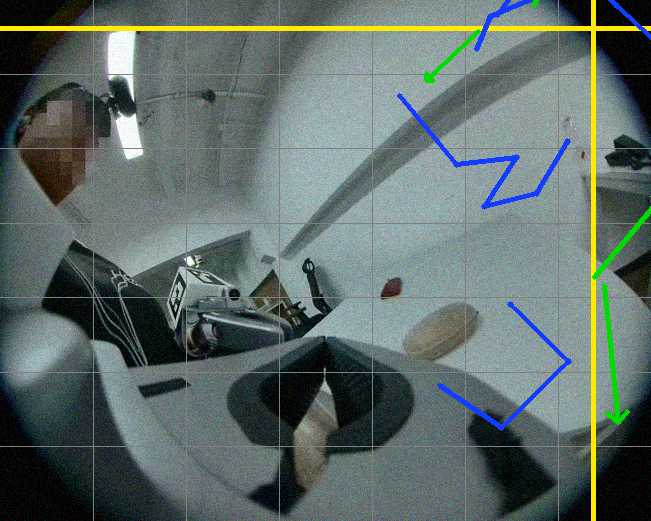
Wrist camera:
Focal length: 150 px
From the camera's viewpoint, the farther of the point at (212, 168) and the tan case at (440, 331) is the point at (212, 168).
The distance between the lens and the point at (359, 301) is 745 millimetres.
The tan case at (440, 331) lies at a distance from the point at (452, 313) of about 36 millimetres.
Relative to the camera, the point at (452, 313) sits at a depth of 214 millimetres.
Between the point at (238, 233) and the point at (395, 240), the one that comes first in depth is the point at (395, 240).
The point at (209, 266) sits 3906 millimetres from the camera.
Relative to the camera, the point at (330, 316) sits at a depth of 758 millimetres.
